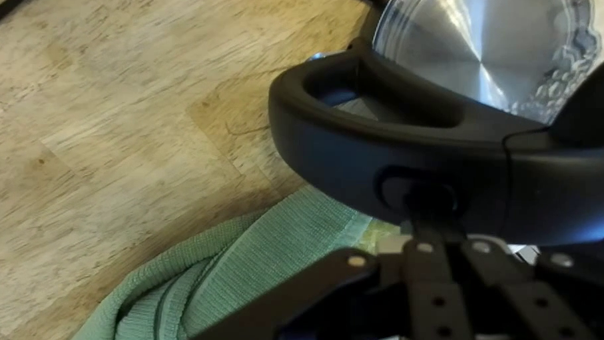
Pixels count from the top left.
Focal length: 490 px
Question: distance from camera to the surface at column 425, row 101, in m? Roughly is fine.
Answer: 0.21 meters

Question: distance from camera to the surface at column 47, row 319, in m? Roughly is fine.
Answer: 0.41 meters

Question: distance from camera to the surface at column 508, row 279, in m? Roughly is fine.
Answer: 0.11 meters

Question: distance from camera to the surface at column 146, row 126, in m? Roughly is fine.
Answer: 0.35 meters

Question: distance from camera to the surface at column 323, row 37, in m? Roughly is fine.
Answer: 0.33 meters

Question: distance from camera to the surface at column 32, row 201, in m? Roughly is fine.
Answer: 0.36 meters

